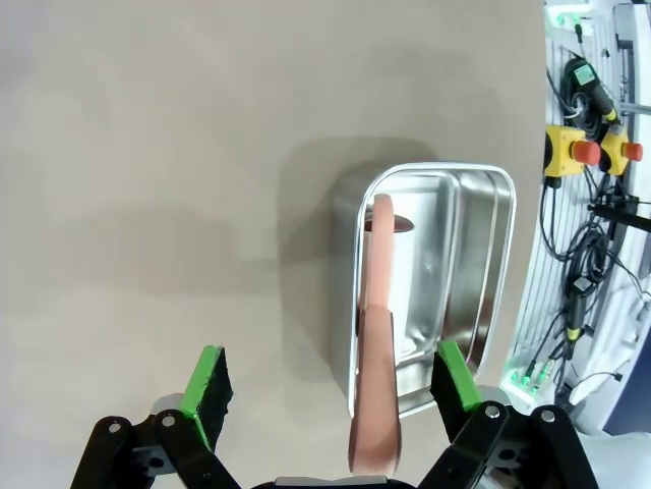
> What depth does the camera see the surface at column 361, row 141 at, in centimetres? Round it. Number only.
24
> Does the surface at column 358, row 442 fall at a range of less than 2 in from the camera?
Nope
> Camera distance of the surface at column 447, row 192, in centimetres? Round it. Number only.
27
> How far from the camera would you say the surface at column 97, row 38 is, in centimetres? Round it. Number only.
16
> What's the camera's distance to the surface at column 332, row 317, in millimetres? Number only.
271
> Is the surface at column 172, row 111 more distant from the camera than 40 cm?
Nope
